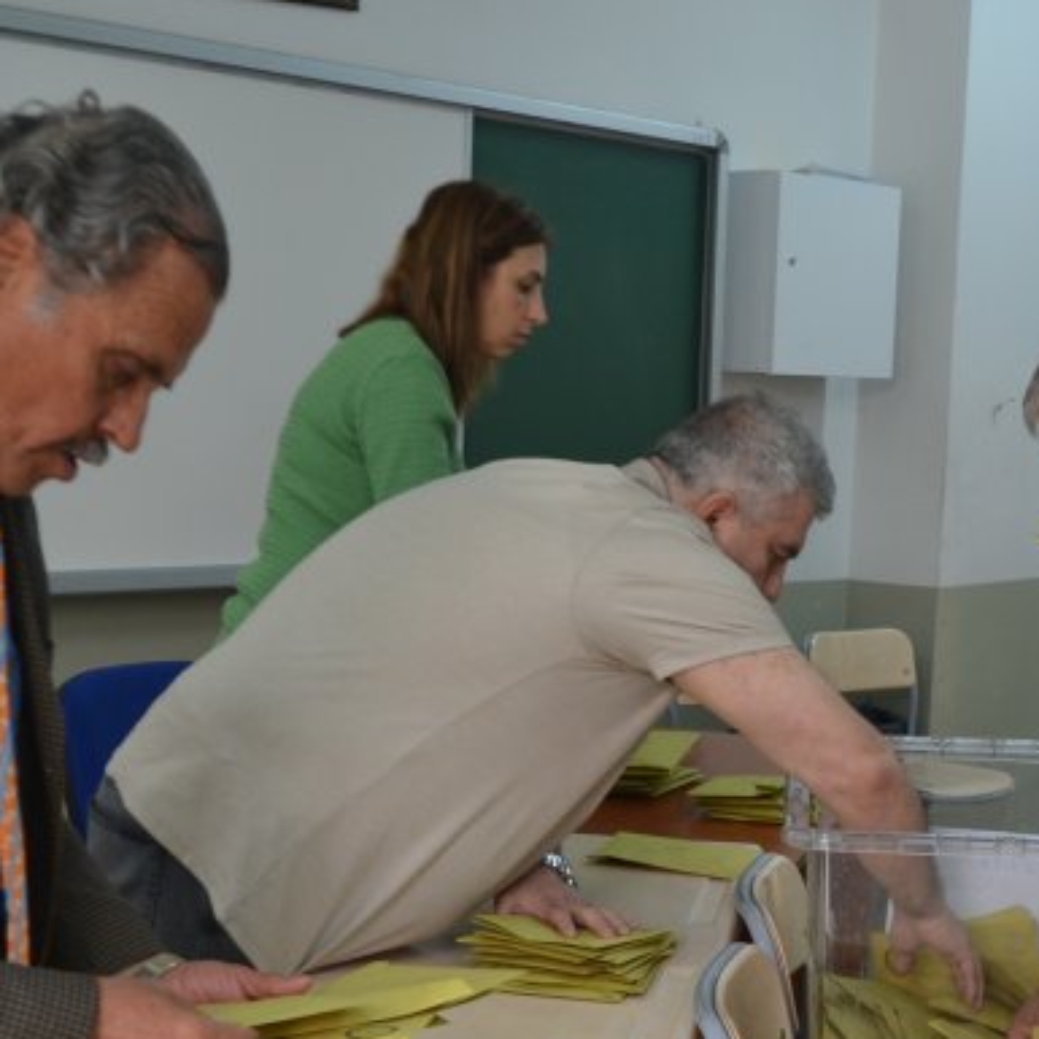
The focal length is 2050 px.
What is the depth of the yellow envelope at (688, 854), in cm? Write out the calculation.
Edge pixels: (594, 850), (752, 863)
Actual size ≈ 24.1 cm
Size in the image = √((752 − 594)² + (863 − 850)²) = 159 px
Distance from the camera = focal length × actual size ÷ size in the image = 2050 × 24.1 ÷ 159 = 310.7 cm
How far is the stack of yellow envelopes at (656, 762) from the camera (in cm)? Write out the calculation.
Edge pixels: (619, 775), (700, 774)
Actual size ≈ 14.9 cm
Size in the image = √((700 − 619)² + (775 − 774)²) = 81 px
Distance from the camera = focal length × actual size ÷ size in the image = 2050 × 14.9 ÷ 81 = 377.1 cm
